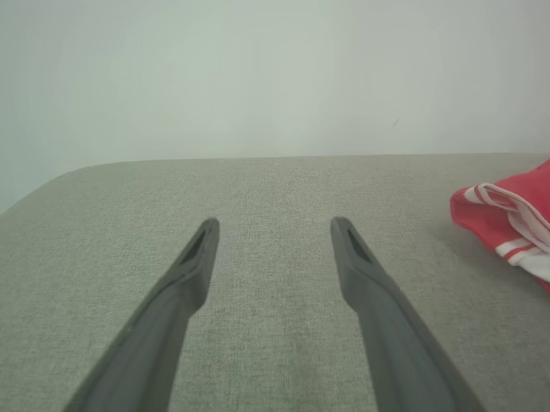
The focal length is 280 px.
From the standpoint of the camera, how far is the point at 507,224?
0.694 ft

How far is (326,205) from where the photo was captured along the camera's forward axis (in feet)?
0.954

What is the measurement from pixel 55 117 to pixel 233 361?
2.078 ft

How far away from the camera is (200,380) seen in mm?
156

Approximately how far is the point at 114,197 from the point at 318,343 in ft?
0.947

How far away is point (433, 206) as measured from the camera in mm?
290

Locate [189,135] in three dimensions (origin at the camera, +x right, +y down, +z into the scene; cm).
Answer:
(-17.6, -14.6, 58.5)

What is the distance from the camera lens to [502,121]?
588 millimetres

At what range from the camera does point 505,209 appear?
209 millimetres

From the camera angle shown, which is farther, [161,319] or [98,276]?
[98,276]

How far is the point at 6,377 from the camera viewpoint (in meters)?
0.158

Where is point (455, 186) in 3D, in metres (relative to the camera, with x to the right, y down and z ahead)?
(0.215, -0.023, 0.329)

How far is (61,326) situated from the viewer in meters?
0.185

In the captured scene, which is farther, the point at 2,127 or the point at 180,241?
the point at 2,127

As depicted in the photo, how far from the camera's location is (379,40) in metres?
0.510

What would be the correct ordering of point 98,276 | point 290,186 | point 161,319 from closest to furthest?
point 161,319
point 98,276
point 290,186

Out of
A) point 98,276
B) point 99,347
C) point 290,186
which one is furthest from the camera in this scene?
point 290,186

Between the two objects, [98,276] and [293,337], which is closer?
[293,337]

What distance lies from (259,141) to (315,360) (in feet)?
1.624

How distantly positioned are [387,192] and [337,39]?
0.342 meters

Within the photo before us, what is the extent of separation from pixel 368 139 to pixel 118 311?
561mm

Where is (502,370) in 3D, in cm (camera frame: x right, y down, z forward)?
(13.4, 9.7, 15.5)

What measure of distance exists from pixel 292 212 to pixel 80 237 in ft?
0.687
